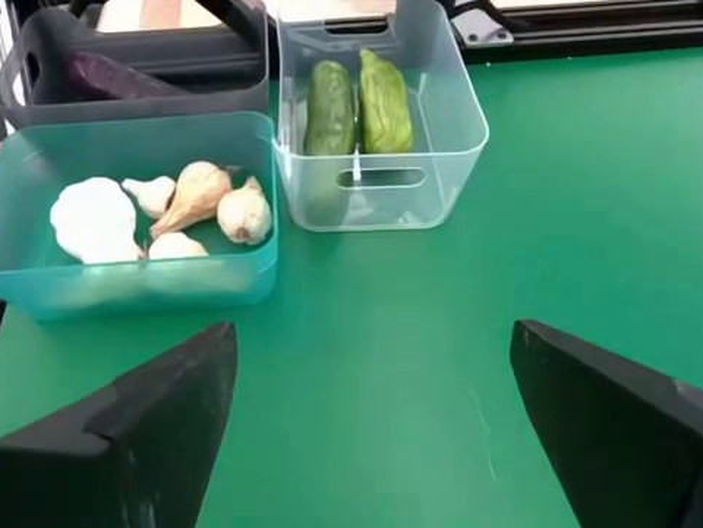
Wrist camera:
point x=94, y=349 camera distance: 30.5 cm
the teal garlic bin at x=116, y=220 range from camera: 31.9 cm
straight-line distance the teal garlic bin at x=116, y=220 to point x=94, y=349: 8.8 cm
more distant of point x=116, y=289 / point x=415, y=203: point x=415, y=203
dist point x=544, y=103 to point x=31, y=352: 48.1 cm
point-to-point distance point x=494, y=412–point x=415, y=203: 14.8 cm
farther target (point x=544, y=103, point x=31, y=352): point x=544, y=103
